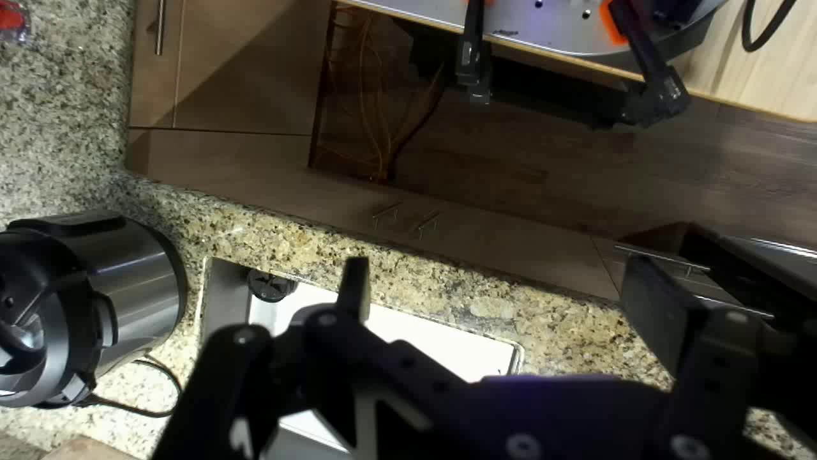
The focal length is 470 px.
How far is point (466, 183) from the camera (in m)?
1.431
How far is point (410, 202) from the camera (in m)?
1.163
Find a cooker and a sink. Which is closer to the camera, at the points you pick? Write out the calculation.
Cooker: at (96, 310), depth ≈ 59.2 cm
Sink: at (446, 341), depth ≈ 77.7 cm
Compare the depths: 59.2 < 77.7
Closer: cooker
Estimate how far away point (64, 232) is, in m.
0.613
